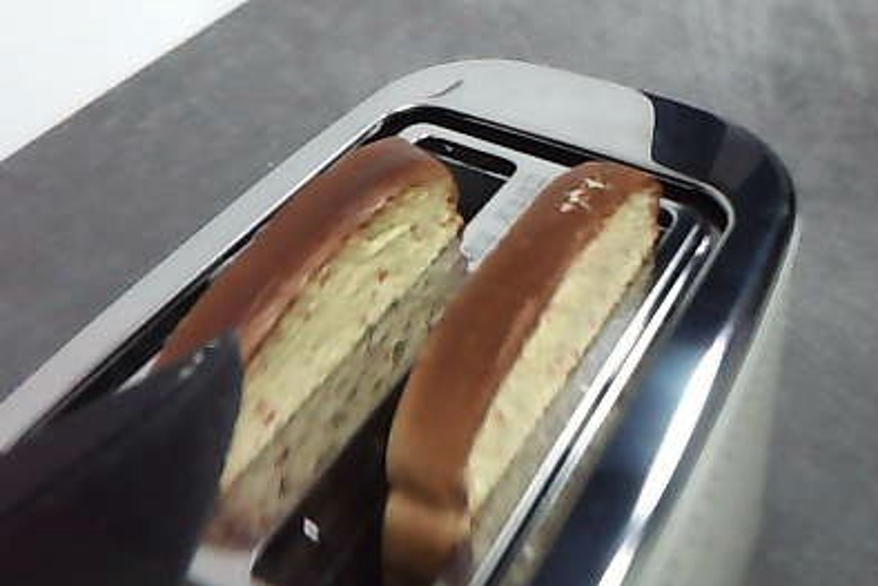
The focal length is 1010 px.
(1) you're the gripper. is the bread at (335, 293) less than 5 cm from your fingertips? Write 1 for yes and 0 for no.
Solution: 0
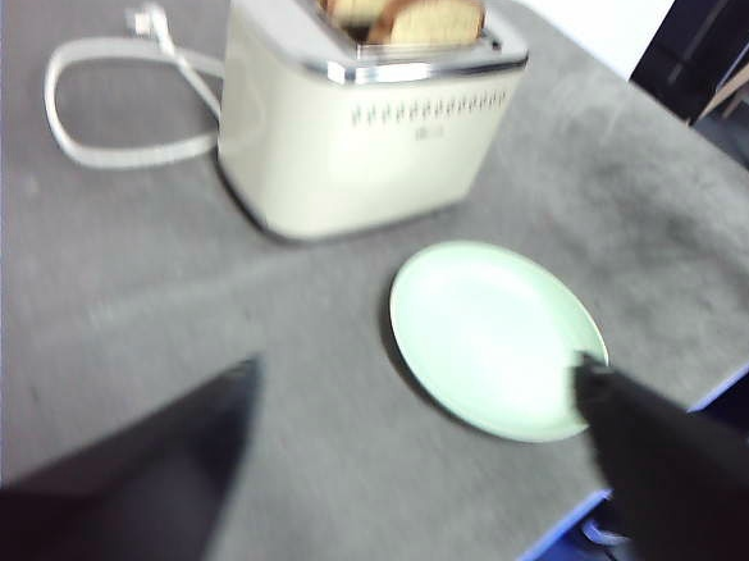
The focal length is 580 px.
(2) you're the gripper. is the plate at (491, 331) less than 22 cm from your fingertips? Write 1 for yes and 0 for no.
Solution: 0
